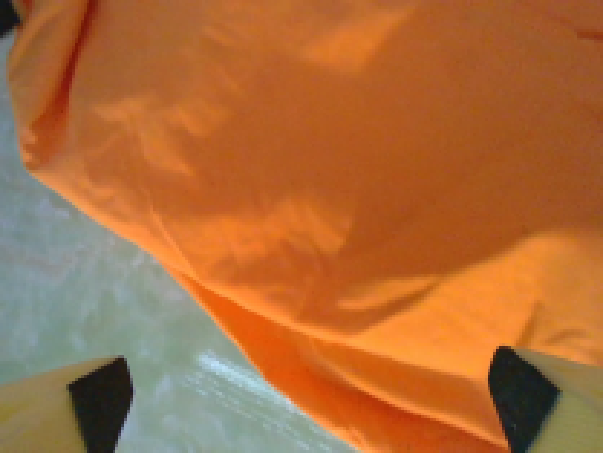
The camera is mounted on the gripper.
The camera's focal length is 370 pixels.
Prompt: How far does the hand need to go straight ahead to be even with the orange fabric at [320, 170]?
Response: Close to 10.4 cm.

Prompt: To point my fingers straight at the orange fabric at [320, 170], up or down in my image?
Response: Shift up, then it points at the orange fabric at [320, 170].

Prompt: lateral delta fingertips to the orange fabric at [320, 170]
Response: 0.6 cm right to line up with the orange fabric at [320, 170].

